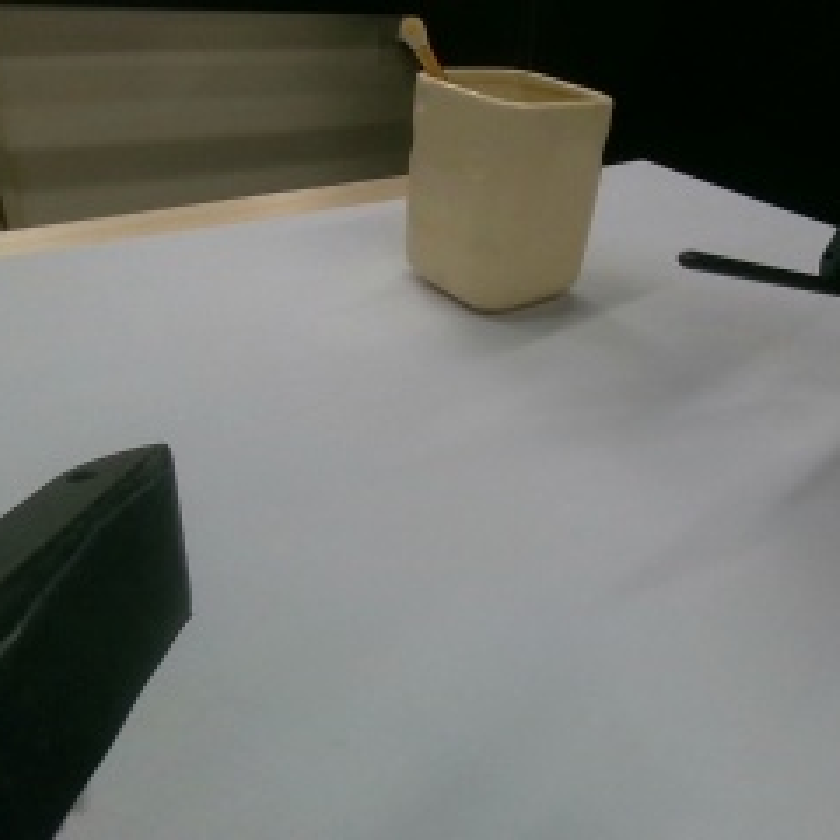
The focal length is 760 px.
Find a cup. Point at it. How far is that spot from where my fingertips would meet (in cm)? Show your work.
Where the fingertips would meet: at (542, 464), depth ~ 11.2 cm
Cup: at (509, 187), depth ~ 36.7 cm
Ahead = object depth - fingertip depth = 36.7 - 11.2 = 25.5 cm
Right of the fingertips ~ 0.8 cm
Down from the fingertips ~ -11.9 cm
Straight-line distance = sqrt(ahead**2 + right**2 + down**2) = sqrt(25.5**2 + 0.8**2 + (-11.9)**2) = 28.2 cm
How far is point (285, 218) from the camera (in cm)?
50.1
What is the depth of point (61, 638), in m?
0.065
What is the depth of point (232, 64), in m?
1.502
